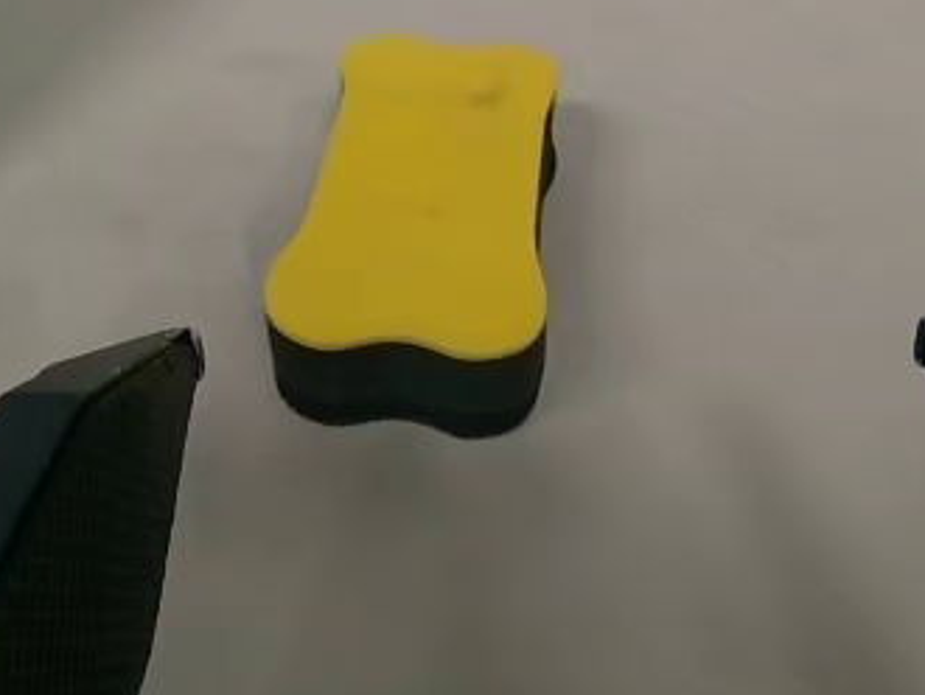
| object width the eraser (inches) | 1.2 |
